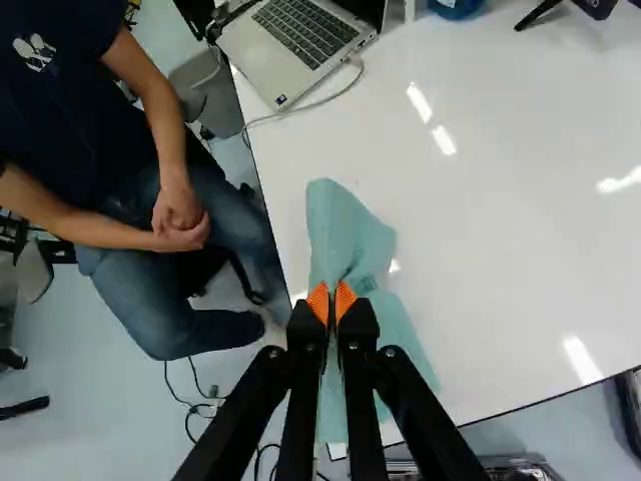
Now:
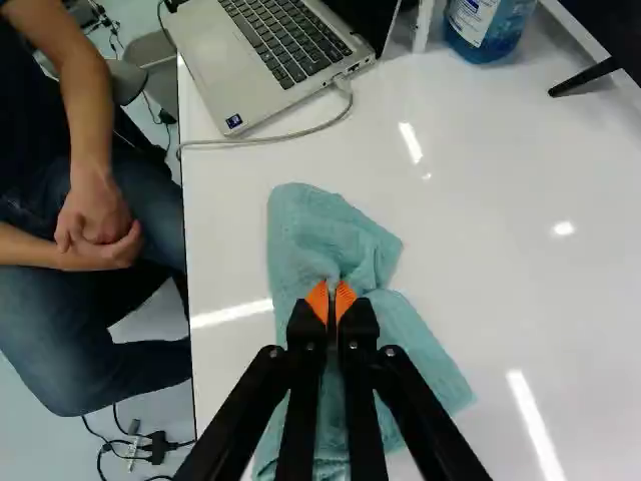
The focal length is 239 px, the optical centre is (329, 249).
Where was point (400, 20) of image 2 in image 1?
[393, 1]
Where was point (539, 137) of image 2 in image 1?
[508, 63]
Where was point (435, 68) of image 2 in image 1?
[424, 31]
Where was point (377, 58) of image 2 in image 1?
[378, 33]
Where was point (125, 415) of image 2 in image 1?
[205, 383]
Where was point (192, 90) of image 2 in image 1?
[247, 86]
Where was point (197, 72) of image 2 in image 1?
[248, 73]
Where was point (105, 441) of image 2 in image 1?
[191, 406]
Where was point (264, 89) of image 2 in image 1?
[299, 73]
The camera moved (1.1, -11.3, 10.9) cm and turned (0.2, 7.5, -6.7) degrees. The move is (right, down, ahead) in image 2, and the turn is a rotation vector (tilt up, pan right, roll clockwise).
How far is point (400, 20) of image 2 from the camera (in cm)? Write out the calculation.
Match in image 1: (393, 1)
Lens distortion: too large to triangulate
Depth ≈ 33.5 cm
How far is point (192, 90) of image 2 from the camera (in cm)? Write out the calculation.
Match in image 1: (247, 86)
Lens distortion: small
Corrected for the turn = (247, 86) rotated by (-0.2, -7.5, 6.7) degrees = (232, 68)
Disparity in x = 232 - 192 = 40 px
Pixels from centre = 232 - 329 = -97 px
Depth = (focal length · move right - pixels from centre · move ahead) / disparity = (239 · 1.1 - (-97) · 10.9) / 40 = (262.9 - (-1057.3)) / 40 = 1320.2 / 40 = 33.0 cm
